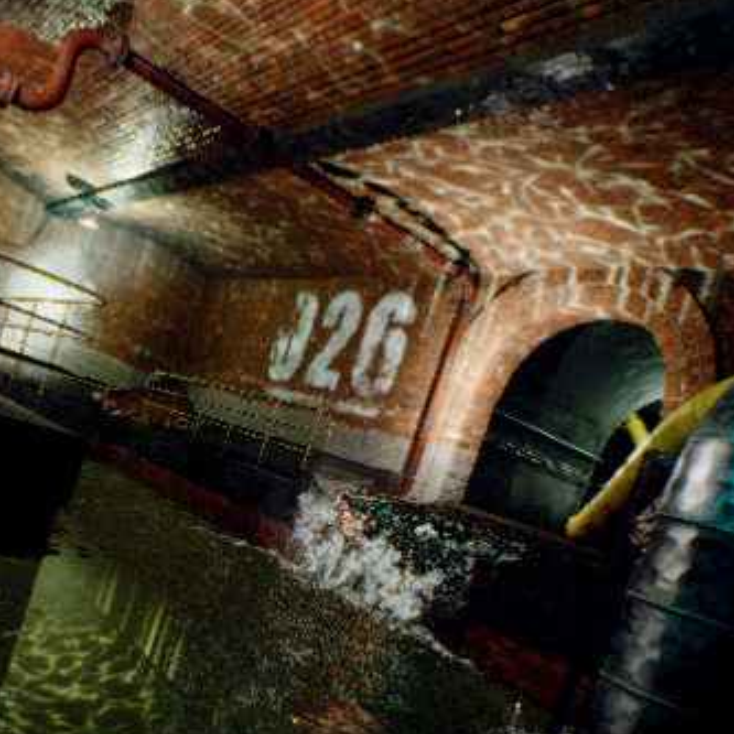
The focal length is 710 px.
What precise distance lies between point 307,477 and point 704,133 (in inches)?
258

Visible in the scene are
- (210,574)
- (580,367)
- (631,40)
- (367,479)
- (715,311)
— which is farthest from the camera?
(580,367)

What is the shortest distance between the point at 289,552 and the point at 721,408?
769cm

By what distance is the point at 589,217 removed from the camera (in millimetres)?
10495

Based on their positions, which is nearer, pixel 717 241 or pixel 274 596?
pixel 717 241

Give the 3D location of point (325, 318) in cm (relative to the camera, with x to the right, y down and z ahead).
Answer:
(-102, -99, 1608)

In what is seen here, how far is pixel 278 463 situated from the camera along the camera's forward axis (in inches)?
558

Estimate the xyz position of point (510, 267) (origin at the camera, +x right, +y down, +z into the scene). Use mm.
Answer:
(2255, -1525, 12603)

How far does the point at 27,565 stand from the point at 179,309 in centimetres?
1466

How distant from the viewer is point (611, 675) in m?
4.15

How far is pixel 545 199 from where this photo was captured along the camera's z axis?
10.4 m

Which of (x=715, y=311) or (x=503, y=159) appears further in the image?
(x=715, y=311)

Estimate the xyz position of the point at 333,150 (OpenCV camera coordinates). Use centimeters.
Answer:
(-50, -267, 957)

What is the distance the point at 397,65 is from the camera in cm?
779

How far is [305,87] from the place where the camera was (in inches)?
344

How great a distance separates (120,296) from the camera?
18.9 meters

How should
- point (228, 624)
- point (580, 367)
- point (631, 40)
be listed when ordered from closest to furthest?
point (631, 40) → point (228, 624) → point (580, 367)

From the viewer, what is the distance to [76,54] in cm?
806

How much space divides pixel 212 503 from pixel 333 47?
804 centimetres

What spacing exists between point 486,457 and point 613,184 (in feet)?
19.8

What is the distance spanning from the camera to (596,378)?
601 inches

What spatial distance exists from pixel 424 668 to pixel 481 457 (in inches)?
237
